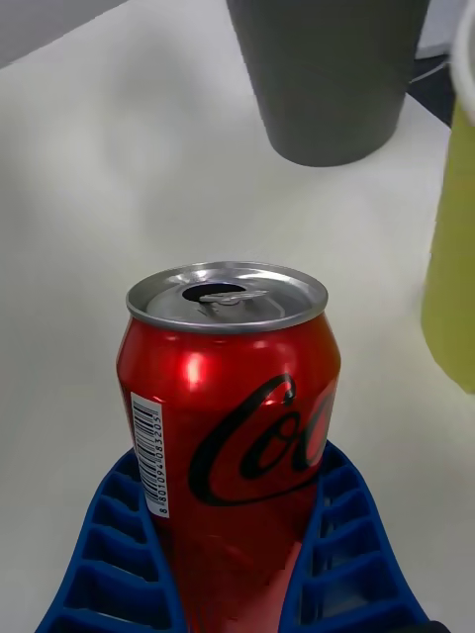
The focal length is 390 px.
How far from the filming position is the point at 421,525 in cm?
27.8

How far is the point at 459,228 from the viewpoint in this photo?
20.1 cm

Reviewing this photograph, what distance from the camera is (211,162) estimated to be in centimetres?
50.5

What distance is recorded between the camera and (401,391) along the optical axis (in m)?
0.323

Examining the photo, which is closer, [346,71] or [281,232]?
[346,71]

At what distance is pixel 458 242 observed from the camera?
8.28 inches

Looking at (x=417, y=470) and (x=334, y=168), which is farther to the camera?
(x=334, y=168)

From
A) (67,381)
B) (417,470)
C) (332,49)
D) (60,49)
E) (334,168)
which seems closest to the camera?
(417,470)

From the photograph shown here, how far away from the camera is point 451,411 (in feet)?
1.007

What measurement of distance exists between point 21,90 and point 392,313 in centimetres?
79.7

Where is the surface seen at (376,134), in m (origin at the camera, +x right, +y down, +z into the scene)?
(0.156, -0.203, 0.421)

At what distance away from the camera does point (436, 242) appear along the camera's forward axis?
0.247 m

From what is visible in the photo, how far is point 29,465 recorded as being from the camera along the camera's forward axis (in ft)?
1.195

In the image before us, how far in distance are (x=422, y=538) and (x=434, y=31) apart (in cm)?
183.8

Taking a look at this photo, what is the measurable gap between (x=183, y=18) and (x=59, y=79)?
25.5 centimetres

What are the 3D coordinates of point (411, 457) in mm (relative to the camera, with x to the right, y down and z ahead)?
(138, 107, 299)

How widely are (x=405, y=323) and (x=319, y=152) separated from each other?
0.712 ft

